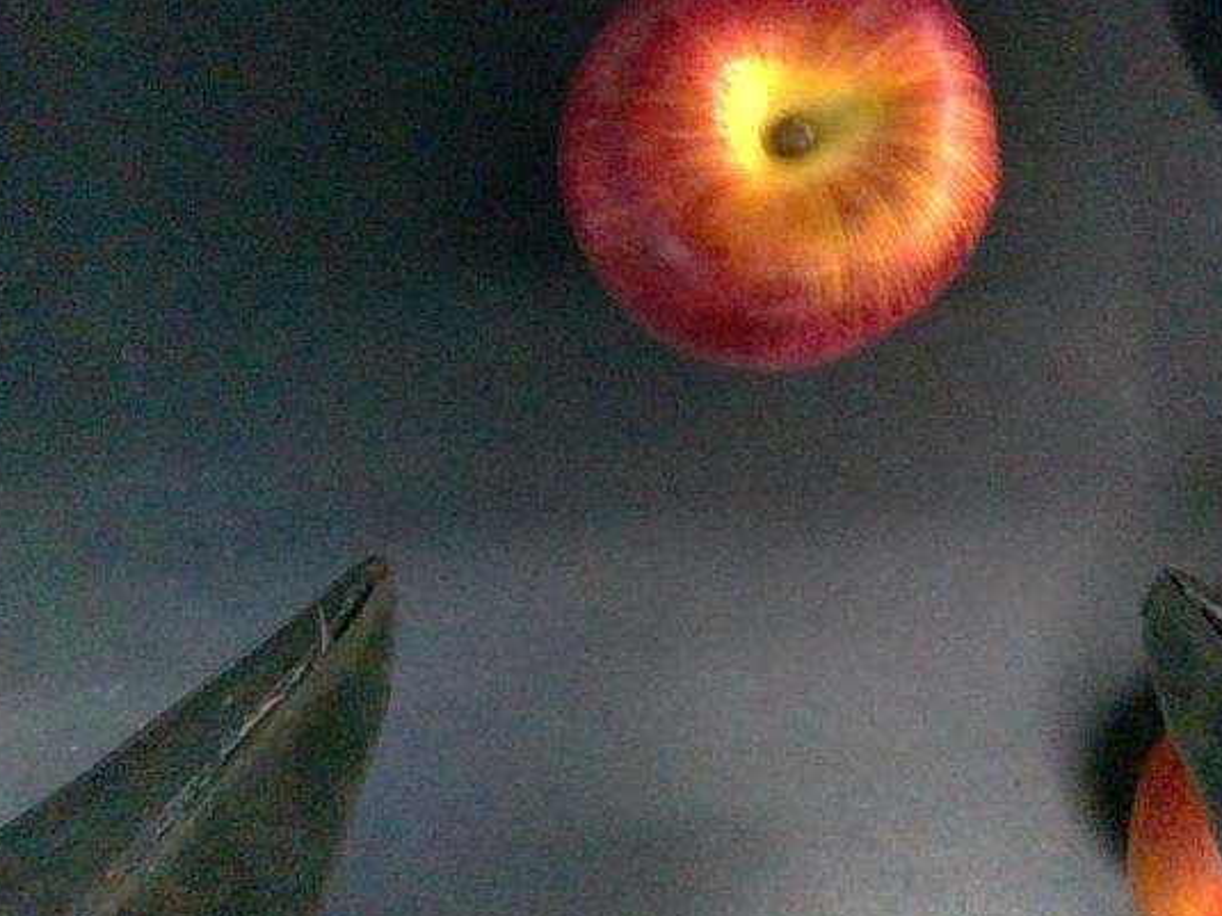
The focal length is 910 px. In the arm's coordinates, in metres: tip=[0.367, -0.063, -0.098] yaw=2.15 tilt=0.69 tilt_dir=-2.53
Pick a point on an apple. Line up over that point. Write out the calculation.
Apple: at (777, 158)
Going straight down, the gripper lands at: (740, 570)
Offset right in the picture ≈ 0.004 m
Offset up in the picture ≈ 0.068 m
Picture right, in the arm's axes = (cos(yaw), sin(yaw)) = (cos(2.15), sin(2.15)) = (-0.547, 0.837)
Picture up, in the arm's axes = (-sin(yaw), cos(yaw)) = (-0.837, -0.547)
Move = offset right · picture right + offset up · picture up = 0.004 · (-0.547, 0.837) + 0.068 · (-0.837, -0.547) = (-0.059, -0.034) m
New position = tip + move = (0.367, -0.063) + (-0.059, -0.034) = (0.308, -0.097) m
Length of the move = √((-0.059)² + (-0.034)²) = 0.068 m
Lined up before the move (within 0.02 m)? 0.068 ≥ 0.02, so no
